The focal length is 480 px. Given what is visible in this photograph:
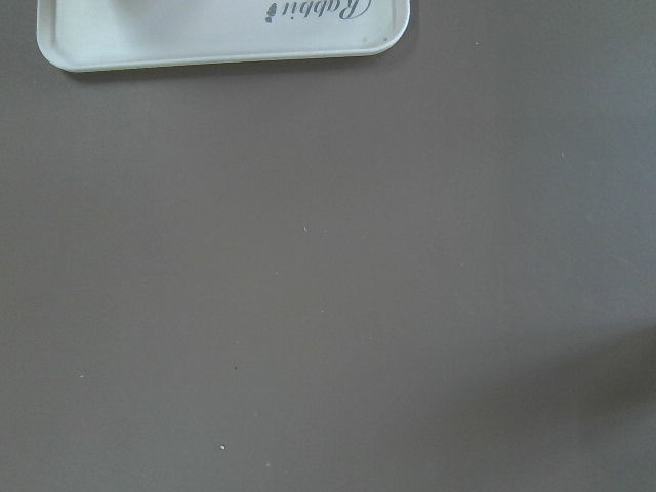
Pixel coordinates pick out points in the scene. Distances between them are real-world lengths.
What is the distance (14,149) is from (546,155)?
1.428ft

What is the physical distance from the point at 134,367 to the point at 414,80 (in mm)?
320

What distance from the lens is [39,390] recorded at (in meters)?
0.381

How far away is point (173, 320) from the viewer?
0.379 metres

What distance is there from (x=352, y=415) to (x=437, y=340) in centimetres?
8.7

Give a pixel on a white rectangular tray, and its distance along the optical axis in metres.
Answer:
(227, 46), 0.392 metres

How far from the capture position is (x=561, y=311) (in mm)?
363

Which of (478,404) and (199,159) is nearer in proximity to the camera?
(478,404)

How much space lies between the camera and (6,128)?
401mm

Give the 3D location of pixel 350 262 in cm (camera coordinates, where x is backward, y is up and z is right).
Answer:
(-37.5, -1.1, 1.7)

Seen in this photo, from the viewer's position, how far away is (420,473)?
0.359 meters

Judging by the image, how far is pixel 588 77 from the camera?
37.6 cm

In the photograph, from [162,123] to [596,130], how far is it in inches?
13.67

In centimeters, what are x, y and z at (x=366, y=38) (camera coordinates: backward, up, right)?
(-38.6, 17.0, 3.1)

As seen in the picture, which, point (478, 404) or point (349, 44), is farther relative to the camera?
point (349, 44)

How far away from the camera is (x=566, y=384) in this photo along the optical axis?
359 millimetres

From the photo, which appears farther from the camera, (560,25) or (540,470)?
(560,25)

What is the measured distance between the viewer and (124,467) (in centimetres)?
37.2
